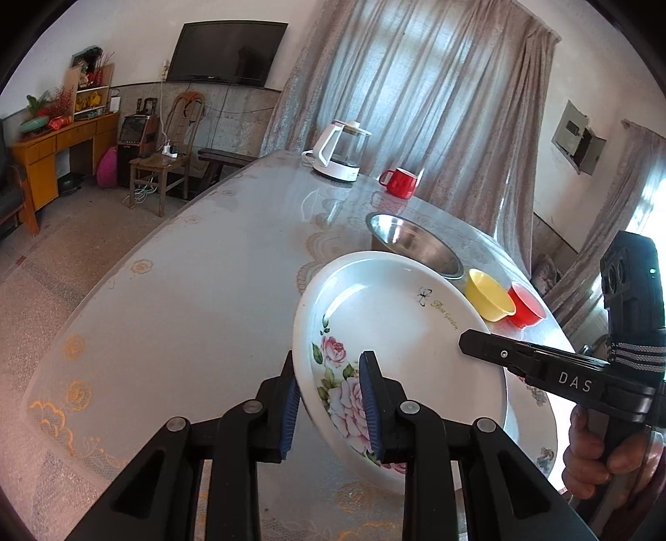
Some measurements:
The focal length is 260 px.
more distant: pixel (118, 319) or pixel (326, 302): Pixel (118, 319).
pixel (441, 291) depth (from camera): 178 mm.
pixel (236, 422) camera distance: 67 mm.
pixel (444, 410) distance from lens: 139 mm.
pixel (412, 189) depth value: 767 mm.
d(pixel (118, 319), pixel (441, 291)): 276 mm.
